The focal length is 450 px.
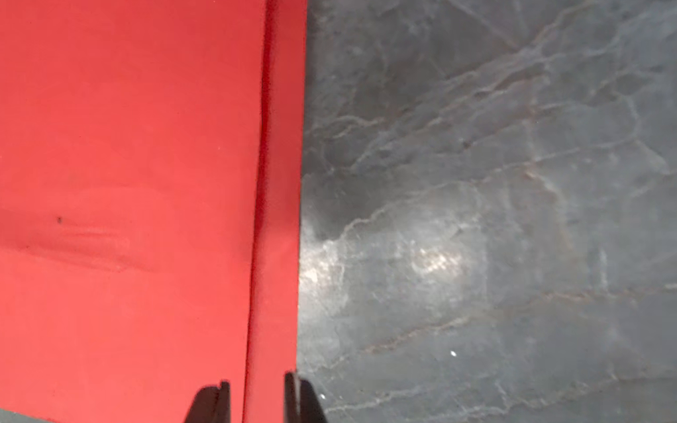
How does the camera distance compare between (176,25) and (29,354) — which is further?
(29,354)

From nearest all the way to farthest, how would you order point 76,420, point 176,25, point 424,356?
point 176,25, point 424,356, point 76,420

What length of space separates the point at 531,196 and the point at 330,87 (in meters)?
0.051

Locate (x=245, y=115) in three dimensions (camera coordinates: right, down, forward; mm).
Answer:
(-22, -21, 100)

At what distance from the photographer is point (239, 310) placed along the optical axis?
12.9 centimetres

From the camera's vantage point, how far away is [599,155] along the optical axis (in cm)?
10.6

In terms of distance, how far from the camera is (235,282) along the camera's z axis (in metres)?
0.124

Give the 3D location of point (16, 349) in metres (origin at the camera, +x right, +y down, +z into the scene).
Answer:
(-0.114, 0.046, 0.143)

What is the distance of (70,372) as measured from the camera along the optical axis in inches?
5.80

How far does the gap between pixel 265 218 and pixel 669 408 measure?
115 millimetres

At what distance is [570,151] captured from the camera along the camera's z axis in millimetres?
106

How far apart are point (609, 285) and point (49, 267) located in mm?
151

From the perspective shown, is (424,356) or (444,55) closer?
(444,55)

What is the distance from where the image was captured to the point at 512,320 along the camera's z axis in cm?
12.8

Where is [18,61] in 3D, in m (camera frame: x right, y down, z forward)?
(-0.079, -0.034, 0.094)

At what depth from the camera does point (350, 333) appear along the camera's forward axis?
5.24 inches

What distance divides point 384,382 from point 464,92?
0.273ft

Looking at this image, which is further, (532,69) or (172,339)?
(172,339)

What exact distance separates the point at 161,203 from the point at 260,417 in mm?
79

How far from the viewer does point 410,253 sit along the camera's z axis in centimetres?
11.9

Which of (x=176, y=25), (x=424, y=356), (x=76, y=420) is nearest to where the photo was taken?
(x=176, y=25)

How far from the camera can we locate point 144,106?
0.326 feet

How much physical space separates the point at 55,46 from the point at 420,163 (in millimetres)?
90
